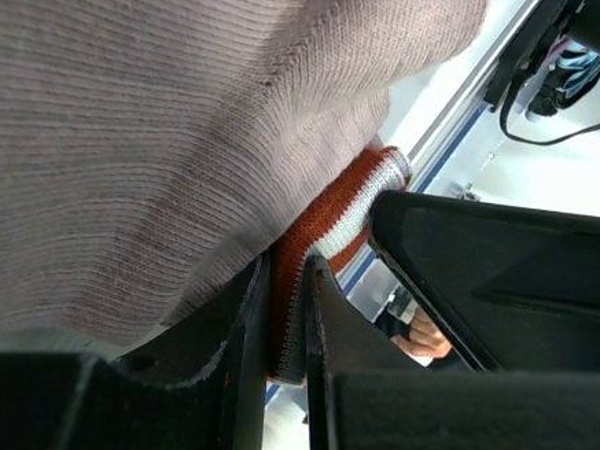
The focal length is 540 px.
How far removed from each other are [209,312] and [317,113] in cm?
5.1

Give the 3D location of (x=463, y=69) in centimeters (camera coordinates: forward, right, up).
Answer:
(24.7, 7.7, 7.3)

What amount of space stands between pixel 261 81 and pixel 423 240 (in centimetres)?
6.6

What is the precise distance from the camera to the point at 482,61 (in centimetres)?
28.4

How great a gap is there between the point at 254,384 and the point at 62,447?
0.08 metres

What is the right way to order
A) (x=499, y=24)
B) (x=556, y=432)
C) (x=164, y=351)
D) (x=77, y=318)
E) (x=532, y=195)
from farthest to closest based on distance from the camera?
(x=532, y=195) > (x=499, y=24) > (x=77, y=318) > (x=164, y=351) > (x=556, y=432)

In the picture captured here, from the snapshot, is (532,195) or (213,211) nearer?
(213,211)

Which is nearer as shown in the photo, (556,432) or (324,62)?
(556,432)

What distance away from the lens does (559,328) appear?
138 mm

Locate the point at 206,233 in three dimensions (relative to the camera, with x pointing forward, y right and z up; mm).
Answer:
(112, -19, -2)

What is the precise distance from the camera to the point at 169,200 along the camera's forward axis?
0.338 ft

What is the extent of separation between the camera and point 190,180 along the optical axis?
104 mm

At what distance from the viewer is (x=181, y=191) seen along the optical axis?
0.10 metres

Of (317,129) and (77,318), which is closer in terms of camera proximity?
(77,318)

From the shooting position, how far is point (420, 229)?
14.2 cm

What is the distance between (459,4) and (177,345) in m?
0.10

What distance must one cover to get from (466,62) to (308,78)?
161mm

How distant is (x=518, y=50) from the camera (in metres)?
0.30

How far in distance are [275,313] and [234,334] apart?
0.05 meters

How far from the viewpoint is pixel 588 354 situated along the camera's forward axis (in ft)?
0.45

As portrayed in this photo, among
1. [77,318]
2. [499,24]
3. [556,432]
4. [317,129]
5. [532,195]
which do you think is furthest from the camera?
[532,195]

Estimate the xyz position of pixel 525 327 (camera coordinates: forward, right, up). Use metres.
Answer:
(0.139, 0.059, -0.027)

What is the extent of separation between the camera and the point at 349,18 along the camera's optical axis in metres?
0.10
